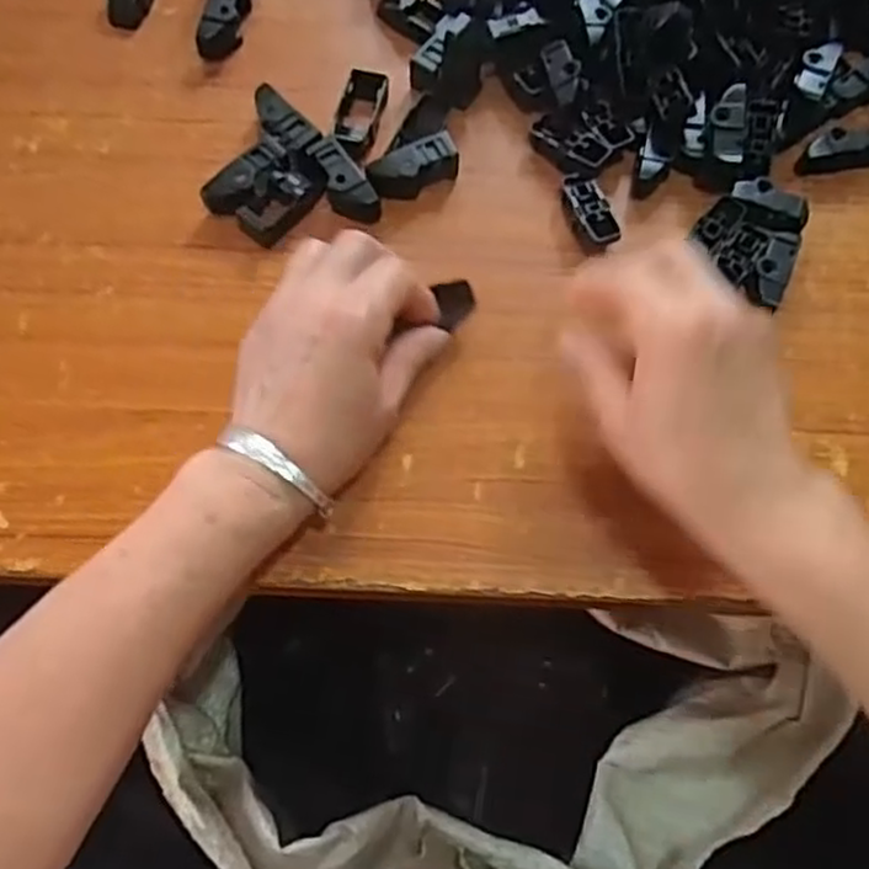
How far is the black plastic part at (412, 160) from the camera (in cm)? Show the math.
Endpoints: (373, 186), (457, 148)
True size: about 5.1 cm
Size in pixels = sqrt((457 - 373)^2 + (186 - 148)^2) = 92 px
Focal length: about 870 px
Distance = focal length * true size / size in pixels = 870 * 5.1 / 92 = 48.2 cm
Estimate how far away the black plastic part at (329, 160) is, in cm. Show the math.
Endpoints: (257, 88), (375, 221)
True size: about 9.9 cm
Size in pixels = sqrt((375 - 257)^2 + (221 - 88)^2) = 178 px
Distance = focal length * true size / size in pixels = 870 * 9.9 / 178 = 48.4 cm
